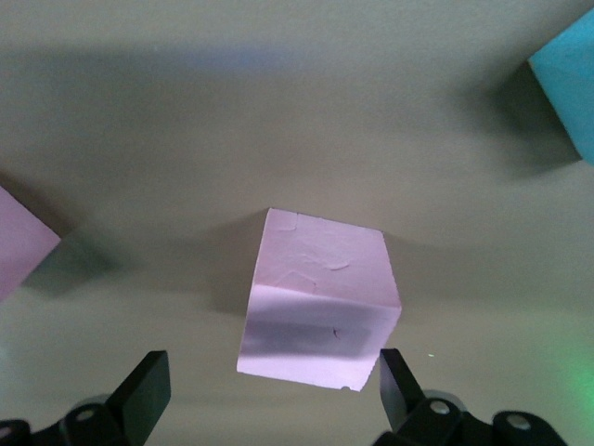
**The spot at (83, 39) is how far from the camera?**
15.0 centimeters

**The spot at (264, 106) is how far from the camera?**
16.2 centimeters

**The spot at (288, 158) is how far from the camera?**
17.5 centimeters

